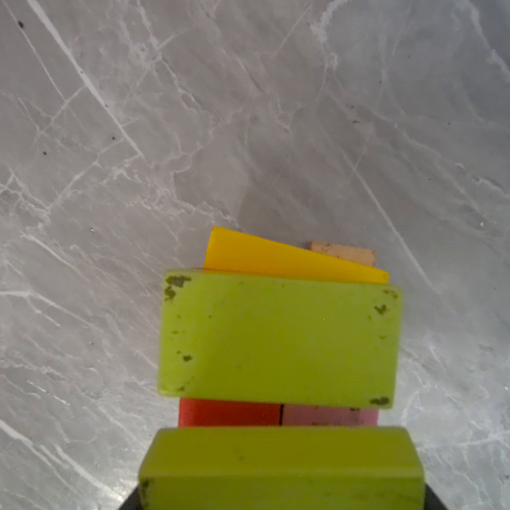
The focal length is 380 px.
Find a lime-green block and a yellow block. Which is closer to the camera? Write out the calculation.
Lime-green block: at (267, 504), depth ≈ 8.0 cm
Yellow block: at (237, 253), depth ≈ 12.4 cm
Depths: 8.0 < 12.4
Closer to the camera: lime-green block
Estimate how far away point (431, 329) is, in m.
0.159
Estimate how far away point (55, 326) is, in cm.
15.3
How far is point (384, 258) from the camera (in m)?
0.156
